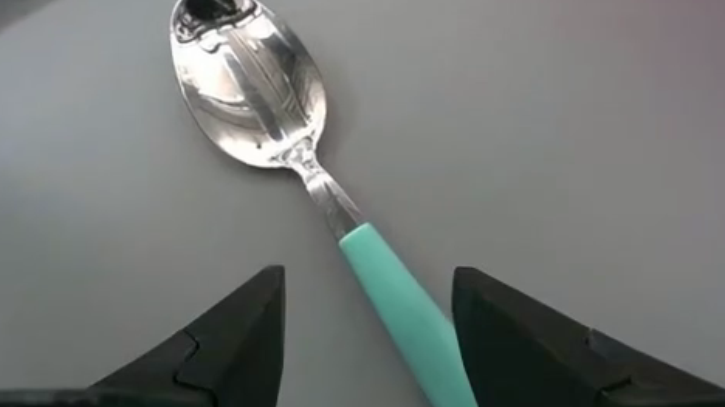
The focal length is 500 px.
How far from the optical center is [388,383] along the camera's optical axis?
0.419ft

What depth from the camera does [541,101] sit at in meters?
0.14

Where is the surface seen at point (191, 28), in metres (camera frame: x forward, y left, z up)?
(0.141, 0.050, 0.051)

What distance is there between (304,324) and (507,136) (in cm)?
7.5

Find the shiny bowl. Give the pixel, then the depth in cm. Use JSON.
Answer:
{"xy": [247, 68], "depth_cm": 14.0}

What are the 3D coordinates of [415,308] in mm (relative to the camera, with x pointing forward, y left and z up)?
(124, -13, -26)

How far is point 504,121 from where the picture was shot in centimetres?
14.3

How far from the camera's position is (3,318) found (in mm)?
136

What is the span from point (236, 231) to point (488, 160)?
0.07 meters

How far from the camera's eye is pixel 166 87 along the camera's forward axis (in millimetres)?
151

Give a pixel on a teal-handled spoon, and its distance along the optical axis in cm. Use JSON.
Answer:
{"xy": [406, 310], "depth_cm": 12.3}

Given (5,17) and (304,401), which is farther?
(5,17)

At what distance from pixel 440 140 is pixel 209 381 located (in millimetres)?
101

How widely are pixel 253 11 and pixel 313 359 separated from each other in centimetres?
9.9

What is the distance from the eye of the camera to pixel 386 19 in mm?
153

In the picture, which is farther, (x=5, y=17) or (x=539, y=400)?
(x=5, y=17)

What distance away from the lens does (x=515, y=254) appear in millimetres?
134

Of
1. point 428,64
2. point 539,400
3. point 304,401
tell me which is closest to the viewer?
point 539,400

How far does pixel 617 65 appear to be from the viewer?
0.478 feet
